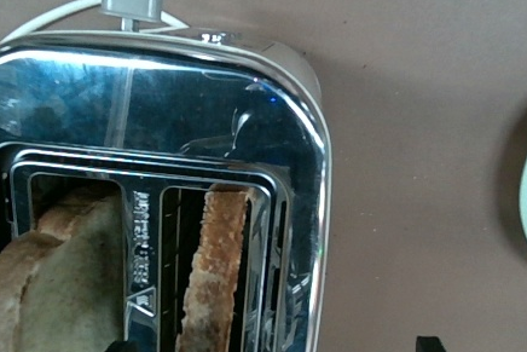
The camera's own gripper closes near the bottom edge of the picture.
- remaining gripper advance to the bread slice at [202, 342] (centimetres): 3.0
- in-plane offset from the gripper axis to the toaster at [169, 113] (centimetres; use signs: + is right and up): (-4.1, 8.3)
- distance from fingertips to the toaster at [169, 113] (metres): 0.094
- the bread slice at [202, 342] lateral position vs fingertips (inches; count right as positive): -1.4
